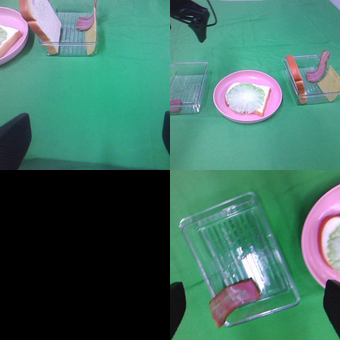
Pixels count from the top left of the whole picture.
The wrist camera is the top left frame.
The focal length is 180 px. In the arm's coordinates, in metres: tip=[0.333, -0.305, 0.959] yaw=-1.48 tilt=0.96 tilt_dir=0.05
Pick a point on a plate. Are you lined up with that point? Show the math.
Plate: at (20, 42)
Where the gripper would land if lowered straight down: (85, 169)
Offset right in the image ≈ -0.167 m
Offset up in the image ≈ 0.280 m
Image right, in the arm's axes = (cos(yaw), sin(yaw)) = (cos(-1.48), sin(-1.48)) = (0.091, -0.996)
Image up, in the arm's axes = (-sin(yaw), cos(yaw)) = (0.996, 0.091)
Move = offset right * image right + offset up * image up = -0.167 * (0.091, -0.996) + 0.280 * (0.996, 0.091) = (0.264, 0.192) m
Goal = tip + move = (0.333, -0.305) + (0.264, 0.192) = (0.597, -0.113) m
Length of the move = sqrt(0.264^2 + 0.192^2) = 0.326 m
Lined up (within 0.02 m)? 0.326 >= 0.02, so no
